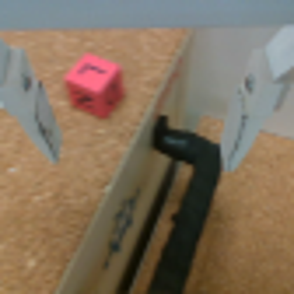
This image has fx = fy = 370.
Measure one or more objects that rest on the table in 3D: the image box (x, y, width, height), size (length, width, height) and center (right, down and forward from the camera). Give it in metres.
- pink cube: [66, 52, 56, 67], [0.037, 0.035, 0.037], [-0.043, -0.050, 0.315] m

